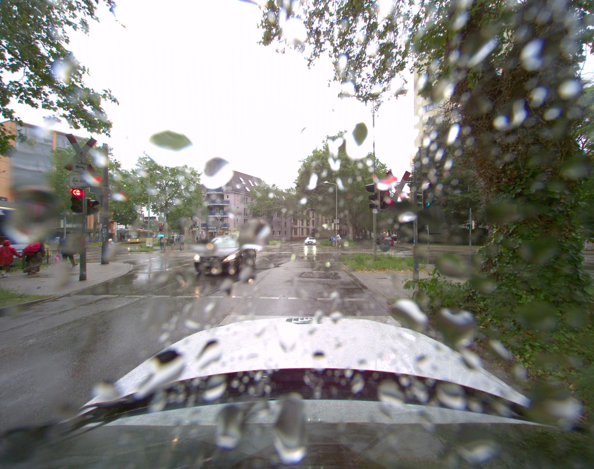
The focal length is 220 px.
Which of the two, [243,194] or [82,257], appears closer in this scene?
[82,257]

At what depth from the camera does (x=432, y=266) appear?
1029 cm

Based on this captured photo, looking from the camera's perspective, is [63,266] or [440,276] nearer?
[440,276]

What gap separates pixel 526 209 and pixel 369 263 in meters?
26.5

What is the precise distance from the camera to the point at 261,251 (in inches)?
1185

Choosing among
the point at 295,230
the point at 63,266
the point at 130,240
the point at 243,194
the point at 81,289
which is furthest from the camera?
the point at 295,230

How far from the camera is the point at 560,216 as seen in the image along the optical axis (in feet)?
86.4

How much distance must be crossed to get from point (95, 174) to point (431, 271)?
13086mm

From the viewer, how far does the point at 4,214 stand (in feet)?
33.7

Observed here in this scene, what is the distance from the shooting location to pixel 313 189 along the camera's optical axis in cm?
3479

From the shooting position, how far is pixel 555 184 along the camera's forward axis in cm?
2333

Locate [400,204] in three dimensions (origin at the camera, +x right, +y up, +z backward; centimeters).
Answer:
(317, 90, -706)

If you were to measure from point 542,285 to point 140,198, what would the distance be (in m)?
38.3

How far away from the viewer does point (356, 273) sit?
853 cm

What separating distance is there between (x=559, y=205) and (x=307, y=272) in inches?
1180

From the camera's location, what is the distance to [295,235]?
247 ft

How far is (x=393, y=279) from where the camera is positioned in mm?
6953

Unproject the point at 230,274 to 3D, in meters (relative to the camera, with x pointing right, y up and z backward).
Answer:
(-2.70, -1.58, -8.50)

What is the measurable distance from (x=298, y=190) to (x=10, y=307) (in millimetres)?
31730

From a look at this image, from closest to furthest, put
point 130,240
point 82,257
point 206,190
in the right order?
point 82,257 → point 130,240 → point 206,190

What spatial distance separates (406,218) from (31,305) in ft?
146

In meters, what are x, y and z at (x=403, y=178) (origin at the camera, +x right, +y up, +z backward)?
(3.26, 1.73, -7.04)

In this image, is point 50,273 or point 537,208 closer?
point 50,273
